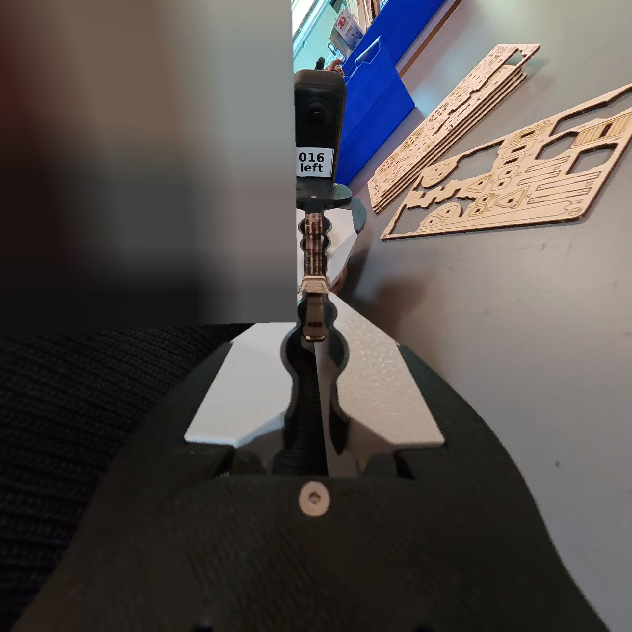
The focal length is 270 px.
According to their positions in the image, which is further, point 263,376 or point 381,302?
point 381,302

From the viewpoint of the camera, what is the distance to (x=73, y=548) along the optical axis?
0.154ft

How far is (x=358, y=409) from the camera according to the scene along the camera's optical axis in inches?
2.81

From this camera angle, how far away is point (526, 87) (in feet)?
0.728

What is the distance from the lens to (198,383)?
0.259ft

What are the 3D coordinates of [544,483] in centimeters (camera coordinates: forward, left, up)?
(9.4, -8.1, -5.9)

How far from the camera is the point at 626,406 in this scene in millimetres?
88

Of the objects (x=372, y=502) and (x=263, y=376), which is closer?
(x=372, y=502)

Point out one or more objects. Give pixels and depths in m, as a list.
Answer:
- grey table [479,307]: 0.150 m

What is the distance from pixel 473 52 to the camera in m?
0.351

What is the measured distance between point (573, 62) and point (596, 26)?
1.30 inches

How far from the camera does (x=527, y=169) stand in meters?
0.171

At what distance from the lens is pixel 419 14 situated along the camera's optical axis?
2.167ft

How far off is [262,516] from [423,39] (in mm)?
922

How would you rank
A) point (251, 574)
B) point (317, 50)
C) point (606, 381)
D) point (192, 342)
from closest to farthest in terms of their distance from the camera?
1. point (251, 574)
2. point (606, 381)
3. point (192, 342)
4. point (317, 50)

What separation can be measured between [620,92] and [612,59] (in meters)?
0.047

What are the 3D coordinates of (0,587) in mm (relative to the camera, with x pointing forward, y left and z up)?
(106, 126, -108)

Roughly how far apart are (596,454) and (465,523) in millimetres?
79
